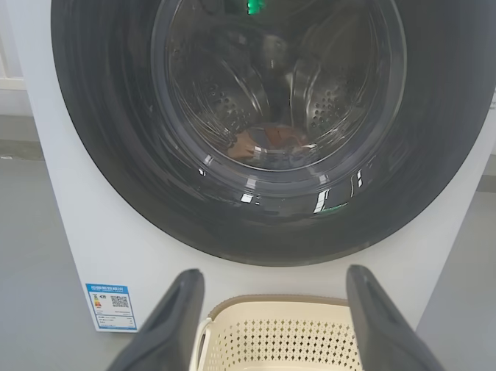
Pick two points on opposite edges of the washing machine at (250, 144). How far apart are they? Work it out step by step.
Actual span ~ 56.7 cm
Edges: (42, 144), (492, 144)
Apparent span = 492 - 42 = 450 px
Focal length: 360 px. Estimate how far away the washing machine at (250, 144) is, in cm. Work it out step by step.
Distance from the camera = focal length * actual span / apparent span = 360 * 56.7 / 450 = 45.4 cm
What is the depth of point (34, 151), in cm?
104.2
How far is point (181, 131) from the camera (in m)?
0.451
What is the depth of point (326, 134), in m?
0.473
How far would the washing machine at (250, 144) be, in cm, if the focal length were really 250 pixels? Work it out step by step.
Distance from the camera = focal length * actual span / apparent span = 250 * 56.7 / 450 = 31.5 cm
